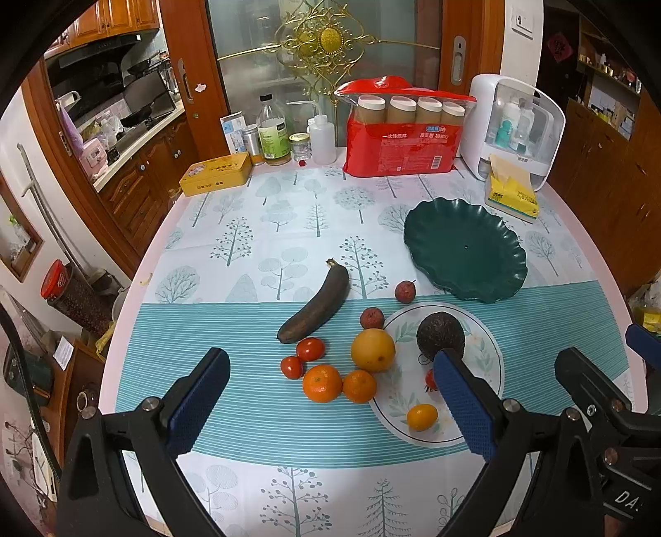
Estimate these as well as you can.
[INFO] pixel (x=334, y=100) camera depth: 572 mm
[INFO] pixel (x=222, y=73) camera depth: 466 mm
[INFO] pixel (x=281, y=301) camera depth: 367 mm
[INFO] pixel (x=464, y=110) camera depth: 415 mm
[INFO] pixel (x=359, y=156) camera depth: 494 mm
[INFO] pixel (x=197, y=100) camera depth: 506 mm
